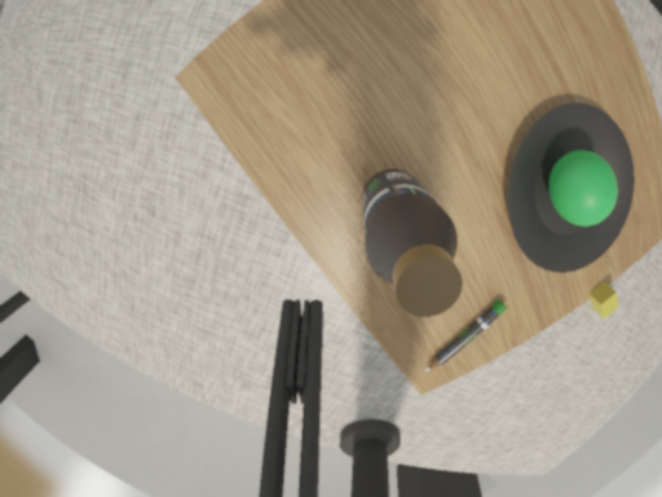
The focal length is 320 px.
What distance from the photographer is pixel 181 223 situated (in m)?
0.299

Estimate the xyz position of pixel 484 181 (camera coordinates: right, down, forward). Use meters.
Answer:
(0.139, -0.060, 0.260)

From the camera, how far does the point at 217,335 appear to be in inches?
13.91

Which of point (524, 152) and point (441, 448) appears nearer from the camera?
point (524, 152)

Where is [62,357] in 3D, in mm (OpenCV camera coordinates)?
(-1975, 804, 1647)

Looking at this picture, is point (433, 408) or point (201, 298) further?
point (433, 408)

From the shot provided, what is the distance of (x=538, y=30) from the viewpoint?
0.647 ft

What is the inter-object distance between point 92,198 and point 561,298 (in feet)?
1.845

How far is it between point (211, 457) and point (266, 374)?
7.166 ft

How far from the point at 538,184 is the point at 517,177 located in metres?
0.033

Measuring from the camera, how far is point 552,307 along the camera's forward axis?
30.5 cm

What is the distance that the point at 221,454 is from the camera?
1.827m

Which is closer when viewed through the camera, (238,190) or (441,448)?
(238,190)

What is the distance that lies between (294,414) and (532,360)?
13.04 inches

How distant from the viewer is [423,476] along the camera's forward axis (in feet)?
4.698

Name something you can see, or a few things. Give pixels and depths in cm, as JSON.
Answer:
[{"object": "plate", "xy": [533, 197], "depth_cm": 25.5}, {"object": "bottle", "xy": [405, 232], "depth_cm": 15.0}, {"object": "marker", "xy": [468, 334], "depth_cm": 31.1}, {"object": "cube", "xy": [604, 300], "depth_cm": 26.9}, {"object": "ball", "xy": [583, 188], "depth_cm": 19.1}]

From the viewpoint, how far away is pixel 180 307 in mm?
342

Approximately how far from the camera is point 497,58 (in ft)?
0.707
